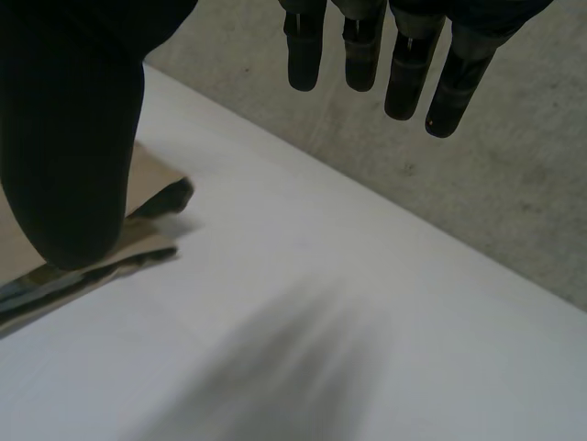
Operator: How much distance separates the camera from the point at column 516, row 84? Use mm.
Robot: ~573 mm
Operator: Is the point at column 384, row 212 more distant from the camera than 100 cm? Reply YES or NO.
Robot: NO
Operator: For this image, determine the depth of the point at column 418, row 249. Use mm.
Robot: ~554 mm
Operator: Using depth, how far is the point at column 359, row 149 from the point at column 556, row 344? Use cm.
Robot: ~44.8 cm
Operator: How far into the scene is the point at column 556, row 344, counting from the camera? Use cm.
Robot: ~46.7 cm
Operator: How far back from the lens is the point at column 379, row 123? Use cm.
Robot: ~69.4 cm
